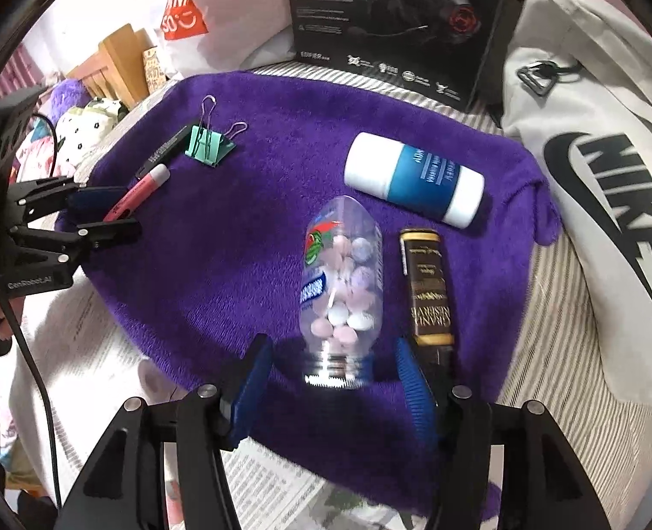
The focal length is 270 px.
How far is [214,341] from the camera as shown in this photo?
0.431ft

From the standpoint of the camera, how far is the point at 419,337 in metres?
0.116

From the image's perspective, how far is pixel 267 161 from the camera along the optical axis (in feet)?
0.590

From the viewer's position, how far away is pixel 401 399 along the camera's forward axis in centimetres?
11.3

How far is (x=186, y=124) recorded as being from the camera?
206 mm

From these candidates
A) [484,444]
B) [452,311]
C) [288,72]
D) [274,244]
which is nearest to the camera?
[484,444]

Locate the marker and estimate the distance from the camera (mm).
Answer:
(137, 193), 171 mm

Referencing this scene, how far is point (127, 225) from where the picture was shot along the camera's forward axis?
148 mm

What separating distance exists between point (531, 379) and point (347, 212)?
0.146 meters

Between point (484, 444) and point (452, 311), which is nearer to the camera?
point (484, 444)

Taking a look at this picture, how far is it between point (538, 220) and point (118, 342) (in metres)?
0.302

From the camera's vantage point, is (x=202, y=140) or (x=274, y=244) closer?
(x=274, y=244)

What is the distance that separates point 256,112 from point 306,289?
180 millimetres

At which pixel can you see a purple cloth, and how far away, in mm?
(242, 237), 156 mm

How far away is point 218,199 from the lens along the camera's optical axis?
17.0 centimetres

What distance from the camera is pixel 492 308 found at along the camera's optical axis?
0.353ft

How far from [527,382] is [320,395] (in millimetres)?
123

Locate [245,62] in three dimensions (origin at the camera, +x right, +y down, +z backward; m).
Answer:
(-0.102, -0.253, -0.248)

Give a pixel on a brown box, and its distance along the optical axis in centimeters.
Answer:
(427, 285), 12.6 centimeters

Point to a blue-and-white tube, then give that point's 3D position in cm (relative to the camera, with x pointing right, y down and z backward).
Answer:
(415, 180), at (4.6, -4.4, -12.8)

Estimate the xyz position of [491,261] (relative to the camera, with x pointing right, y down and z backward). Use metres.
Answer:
(0.090, -0.002, -0.124)
